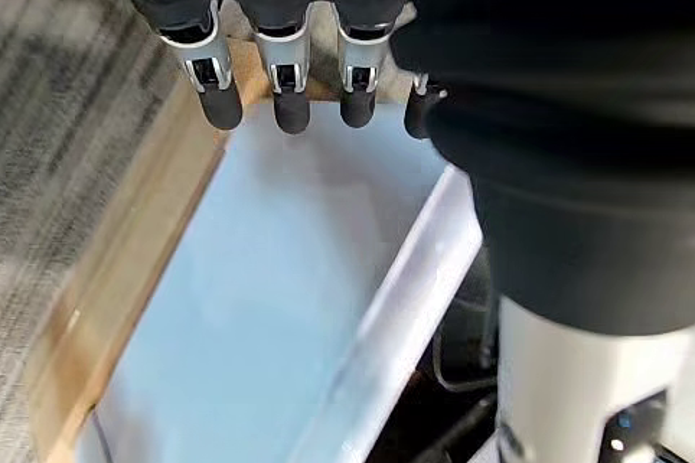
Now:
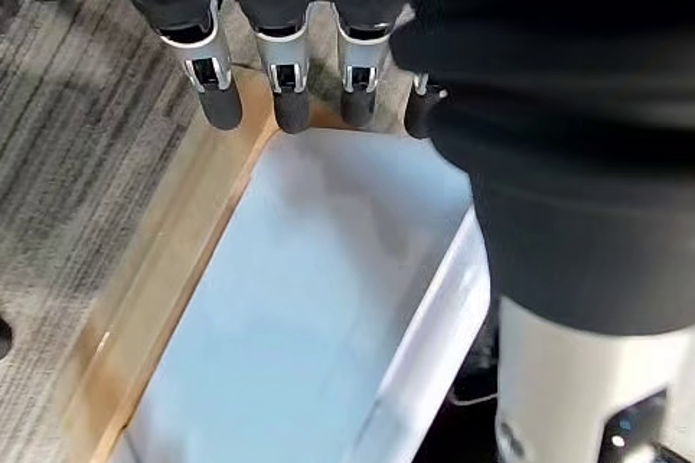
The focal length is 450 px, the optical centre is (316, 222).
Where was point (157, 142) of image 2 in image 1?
[132, 114]
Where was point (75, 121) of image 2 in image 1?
[43, 89]
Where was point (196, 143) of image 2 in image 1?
[172, 118]
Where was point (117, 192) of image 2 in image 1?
[89, 166]
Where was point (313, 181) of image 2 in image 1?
[289, 154]
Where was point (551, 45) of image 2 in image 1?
on the gripper
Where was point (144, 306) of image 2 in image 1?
[116, 284]
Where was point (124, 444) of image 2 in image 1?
[92, 425]
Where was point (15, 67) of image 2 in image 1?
out of view
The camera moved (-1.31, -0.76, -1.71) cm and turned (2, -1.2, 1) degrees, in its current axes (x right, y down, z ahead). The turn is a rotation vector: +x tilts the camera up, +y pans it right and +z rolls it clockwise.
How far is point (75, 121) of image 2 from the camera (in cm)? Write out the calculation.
Same point in image 1: (43, 89)
Lens distortion: small
With the camera's turn undone = (43, 89) rotated by (-2, 1.2, -1) degrees = (56, 112)
Disparity in x = 56 - 75 = -19 px
Pixels from centre = 56 - 316 = -260 px
Depth = (focal length * move right - pixels from centre * move ahead) / disparity = (450 * (-1.31) - (-260) * (-1.71)) / (-19) = (-589.5 - 444.6) / (-19) = -1034.1 / (-19) = 54.4 cm
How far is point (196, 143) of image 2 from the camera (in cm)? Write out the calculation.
Same point in image 1: (172, 118)
Lens distortion: small
With the camera's turn undone = (172, 118) rotated by (-2, 1.2, -1) degrees = (182, 137)
Disparity in x = 182 - 196 = -14 px
Pixels from centre = 182 - 316 = -134 px
Depth = (focal length * move right - pixels from centre * move ahead) / disparity = (450 * (-1.31) - (-134) * (-1.71)) / (-14) = (-589.5 - 229.14) / (-14) = -818.64 / (-14) = 58.5 cm
